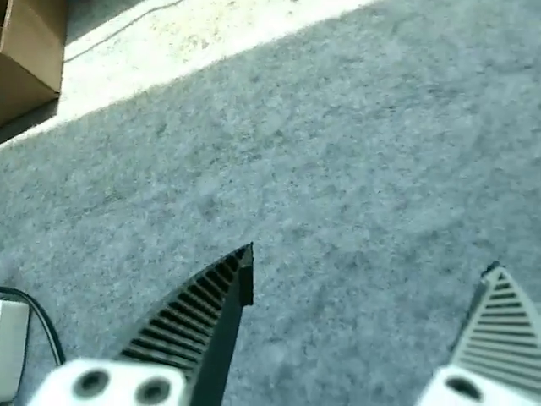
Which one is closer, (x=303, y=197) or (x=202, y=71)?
(x=303, y=197)

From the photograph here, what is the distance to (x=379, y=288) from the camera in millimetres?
154

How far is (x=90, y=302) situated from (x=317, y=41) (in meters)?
0.189

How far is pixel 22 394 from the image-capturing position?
198 millimetres

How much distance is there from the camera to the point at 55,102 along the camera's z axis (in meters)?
0.284

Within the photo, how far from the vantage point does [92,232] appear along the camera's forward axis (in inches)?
8.76

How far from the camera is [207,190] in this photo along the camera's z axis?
0.203 metres

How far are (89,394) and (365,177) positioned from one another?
0.137 meters

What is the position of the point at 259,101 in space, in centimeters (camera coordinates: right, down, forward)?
(-0.6, -5.7, 21.3)

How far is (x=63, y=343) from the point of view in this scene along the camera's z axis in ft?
0.657

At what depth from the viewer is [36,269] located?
0.227m

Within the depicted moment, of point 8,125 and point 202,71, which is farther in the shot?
point 8,125

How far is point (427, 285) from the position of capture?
149 mm

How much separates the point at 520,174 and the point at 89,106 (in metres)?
0.260

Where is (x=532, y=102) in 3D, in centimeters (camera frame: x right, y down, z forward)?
(11.0, -4.2, 16.0)

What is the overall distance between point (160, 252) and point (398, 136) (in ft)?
0.431

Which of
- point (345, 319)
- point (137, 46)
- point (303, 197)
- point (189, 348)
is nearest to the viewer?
point (189, 348)

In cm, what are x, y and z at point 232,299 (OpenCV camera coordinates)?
(-1.1, 2.7, 11.0)

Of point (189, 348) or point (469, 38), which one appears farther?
point (469, 38)

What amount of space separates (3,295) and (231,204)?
155 mm

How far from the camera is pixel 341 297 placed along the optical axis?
0.520ft

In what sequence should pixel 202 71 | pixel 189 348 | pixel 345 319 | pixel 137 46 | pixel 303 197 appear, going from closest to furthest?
1. pixel 189 348
2. pixel 345 319
3. pixel 303 197
4. pixel 202 71
5. pixel 137 46

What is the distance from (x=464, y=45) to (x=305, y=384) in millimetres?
169
